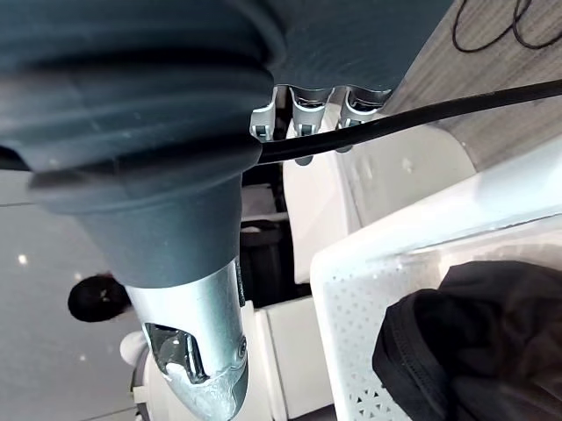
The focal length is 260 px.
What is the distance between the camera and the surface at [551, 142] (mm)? 82 mm
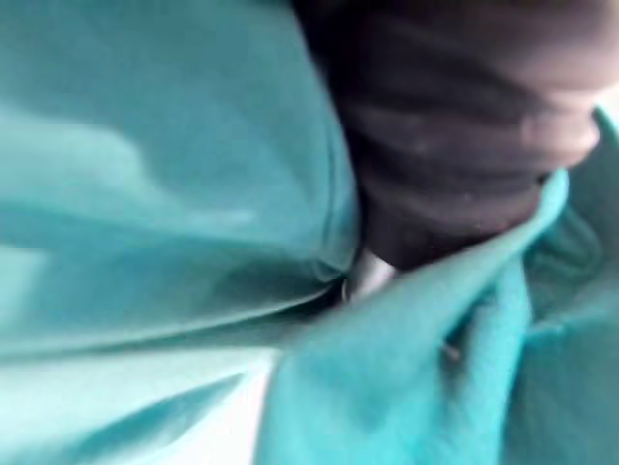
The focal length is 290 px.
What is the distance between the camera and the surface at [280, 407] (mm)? 62 mm
